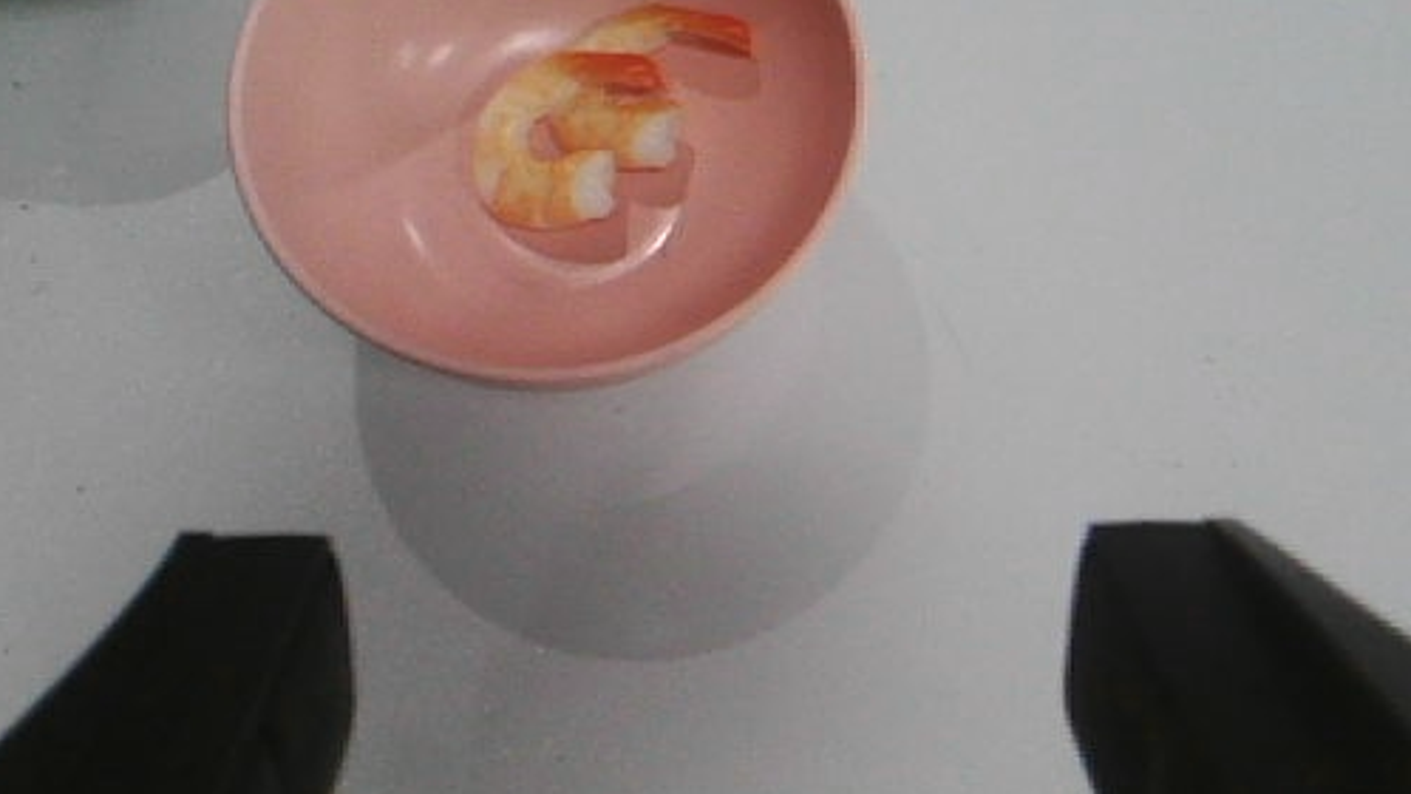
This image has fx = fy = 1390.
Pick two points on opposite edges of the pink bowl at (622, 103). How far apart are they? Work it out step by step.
Real size ≈ 13.2 cm
Opposite edges: (230, 103), (862, 103)
Size in pixels = 862 - 230 = 632 px
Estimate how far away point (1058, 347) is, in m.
0.332
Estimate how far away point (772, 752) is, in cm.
29.8
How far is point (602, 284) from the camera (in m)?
0.331
